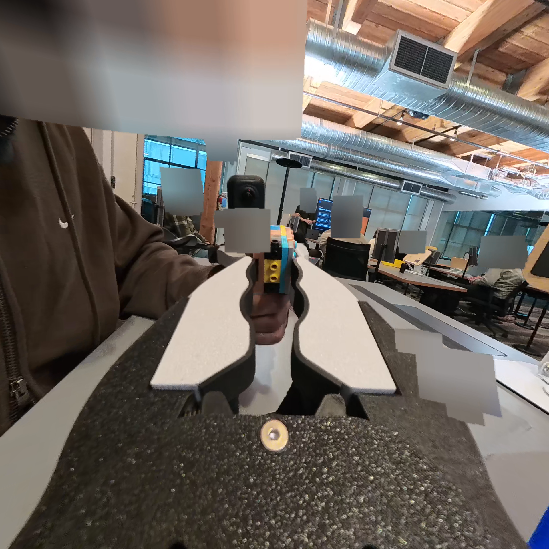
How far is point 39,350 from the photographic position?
198mm

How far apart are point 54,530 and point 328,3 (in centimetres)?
383.9

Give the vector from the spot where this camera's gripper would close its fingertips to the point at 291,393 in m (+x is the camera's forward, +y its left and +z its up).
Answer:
(0.104, -0.019, -0.136)

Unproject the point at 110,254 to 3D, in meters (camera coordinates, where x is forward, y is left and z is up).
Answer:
(0.298, 0.212, 0.026)

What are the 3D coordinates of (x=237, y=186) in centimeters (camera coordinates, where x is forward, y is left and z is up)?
(26.2, 4.2, 10.0)

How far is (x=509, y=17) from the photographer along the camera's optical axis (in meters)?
2.003

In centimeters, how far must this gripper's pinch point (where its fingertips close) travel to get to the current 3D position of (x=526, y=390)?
44.8

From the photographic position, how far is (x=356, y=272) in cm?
227.3

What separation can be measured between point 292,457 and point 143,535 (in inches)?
1.06

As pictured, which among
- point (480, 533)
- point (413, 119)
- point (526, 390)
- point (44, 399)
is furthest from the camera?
point (413, 119)

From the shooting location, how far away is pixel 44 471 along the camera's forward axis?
0.469 feet

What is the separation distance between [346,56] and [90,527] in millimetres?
3139

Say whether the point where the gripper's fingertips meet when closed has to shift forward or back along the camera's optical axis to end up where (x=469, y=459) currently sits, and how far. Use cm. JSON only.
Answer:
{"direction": "back", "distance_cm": 9.4}

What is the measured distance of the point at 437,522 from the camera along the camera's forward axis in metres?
0.040

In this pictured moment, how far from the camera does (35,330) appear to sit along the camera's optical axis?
0.626 feet

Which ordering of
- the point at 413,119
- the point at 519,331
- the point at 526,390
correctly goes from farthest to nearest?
1. the point at 413,119
2. the point at 519,331
3. the point at 526,390

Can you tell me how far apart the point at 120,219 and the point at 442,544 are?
423mm

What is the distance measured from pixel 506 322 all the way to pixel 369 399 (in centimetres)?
574.2

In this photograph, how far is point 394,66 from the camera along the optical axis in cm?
216.4

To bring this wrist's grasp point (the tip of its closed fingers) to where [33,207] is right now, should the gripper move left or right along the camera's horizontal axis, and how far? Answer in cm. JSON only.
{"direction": "left", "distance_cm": 20.0}

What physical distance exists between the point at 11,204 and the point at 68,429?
0.176 m

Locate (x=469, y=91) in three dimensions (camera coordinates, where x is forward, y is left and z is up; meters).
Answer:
(2.455, -2.074, 1.952)

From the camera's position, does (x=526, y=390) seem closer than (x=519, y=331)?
Yes

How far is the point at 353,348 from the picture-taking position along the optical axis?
0.246ft

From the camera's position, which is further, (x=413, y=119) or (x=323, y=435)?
(x=413, y=119)

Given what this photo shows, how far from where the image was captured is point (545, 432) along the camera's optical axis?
258 millimetres

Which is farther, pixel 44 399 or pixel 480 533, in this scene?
pixel 44 399
